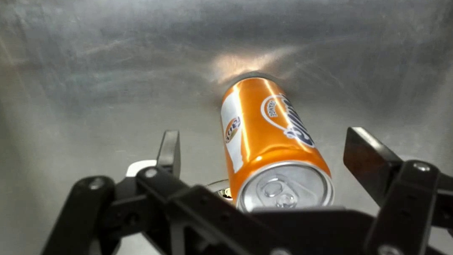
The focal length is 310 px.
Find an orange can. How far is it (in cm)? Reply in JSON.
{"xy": [279, 174], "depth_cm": 16.3}
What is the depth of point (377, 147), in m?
0.133
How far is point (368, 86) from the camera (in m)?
0.251
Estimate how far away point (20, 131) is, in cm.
24.1
